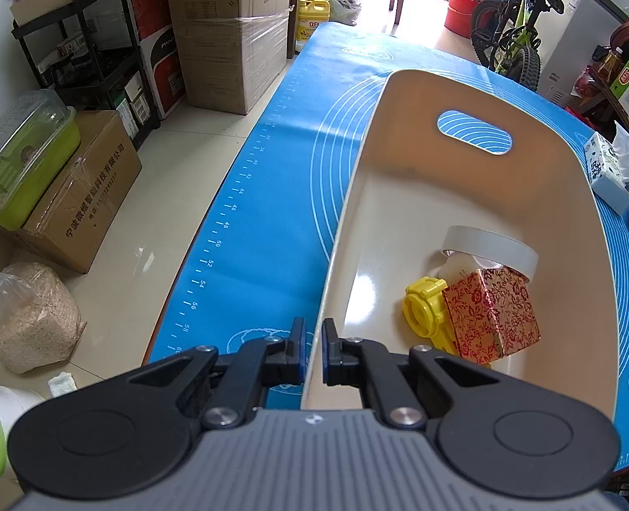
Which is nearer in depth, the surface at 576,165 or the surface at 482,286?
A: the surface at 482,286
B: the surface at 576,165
A
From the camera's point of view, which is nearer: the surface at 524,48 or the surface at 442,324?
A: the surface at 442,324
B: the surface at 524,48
A
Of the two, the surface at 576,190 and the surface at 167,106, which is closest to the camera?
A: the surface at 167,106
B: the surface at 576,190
B
